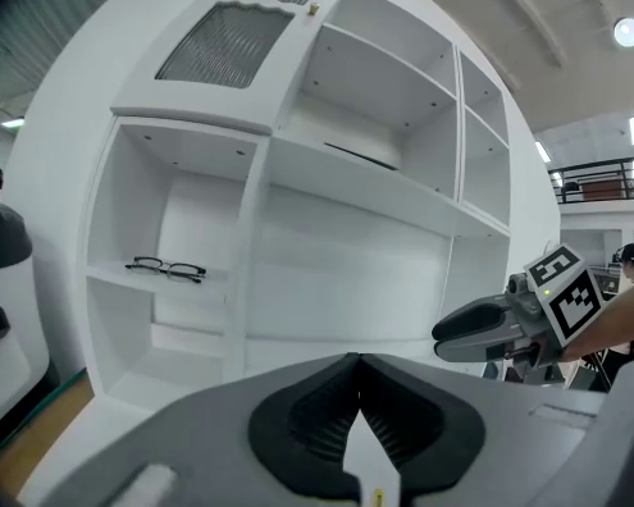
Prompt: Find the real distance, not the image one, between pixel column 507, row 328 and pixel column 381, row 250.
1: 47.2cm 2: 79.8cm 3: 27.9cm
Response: 1

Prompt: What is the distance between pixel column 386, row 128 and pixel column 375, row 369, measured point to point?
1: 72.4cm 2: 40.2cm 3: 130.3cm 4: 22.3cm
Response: 1

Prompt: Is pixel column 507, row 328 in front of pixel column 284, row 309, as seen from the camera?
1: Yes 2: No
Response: 1

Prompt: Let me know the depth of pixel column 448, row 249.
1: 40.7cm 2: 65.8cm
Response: 2

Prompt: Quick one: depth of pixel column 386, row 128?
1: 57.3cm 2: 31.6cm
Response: 1

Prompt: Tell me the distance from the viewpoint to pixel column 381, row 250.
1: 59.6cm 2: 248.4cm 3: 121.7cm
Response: 1

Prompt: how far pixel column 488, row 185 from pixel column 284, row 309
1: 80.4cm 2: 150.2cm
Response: 1

